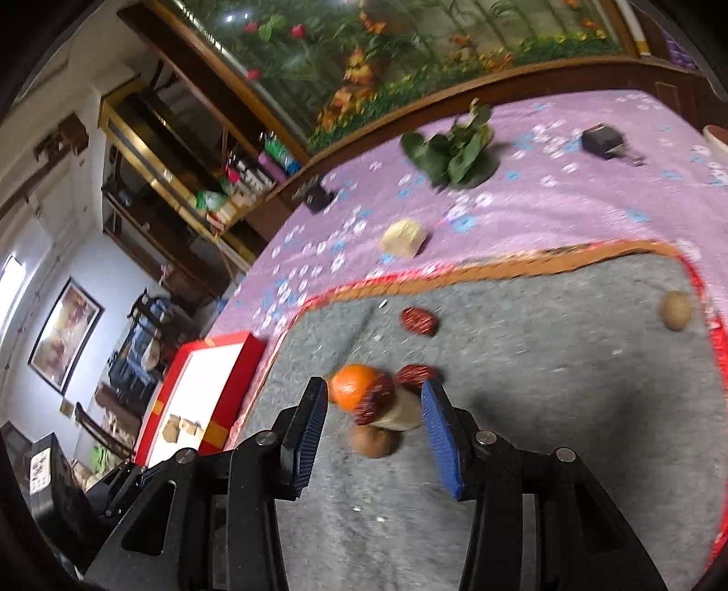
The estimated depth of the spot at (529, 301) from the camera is sixteen centimetres.
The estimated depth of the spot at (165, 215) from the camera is three hundred twenty-six centimetres.
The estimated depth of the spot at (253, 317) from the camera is forty-two centimetres.
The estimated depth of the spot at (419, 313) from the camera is twenty centimetres.
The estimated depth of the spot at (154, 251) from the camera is three hundred seventy centimetres.
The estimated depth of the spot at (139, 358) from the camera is two hundred fifty-three centimetres.
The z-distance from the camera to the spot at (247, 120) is one hundred thirty centimetres.
